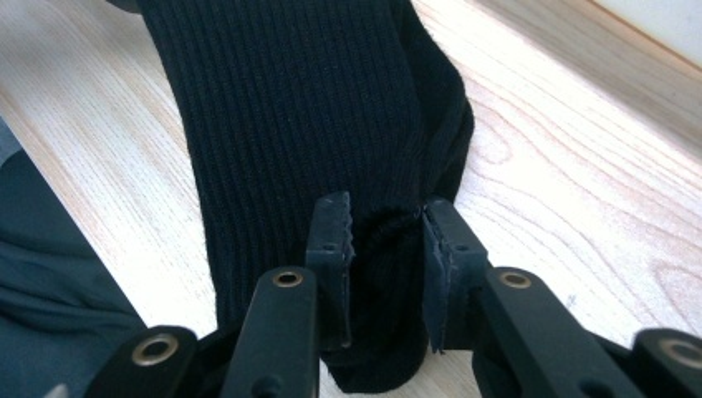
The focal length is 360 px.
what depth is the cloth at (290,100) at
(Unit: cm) Approximately 9.7 centimetres.
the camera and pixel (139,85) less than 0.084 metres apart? Nope.
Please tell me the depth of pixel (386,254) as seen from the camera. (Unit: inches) Approximately 3.5 inches.
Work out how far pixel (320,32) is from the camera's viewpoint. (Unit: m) 0.098 metres from the camera.
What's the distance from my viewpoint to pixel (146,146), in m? Roughly 0.148 metres.
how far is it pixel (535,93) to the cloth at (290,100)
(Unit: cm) approx 8.6 centimetres
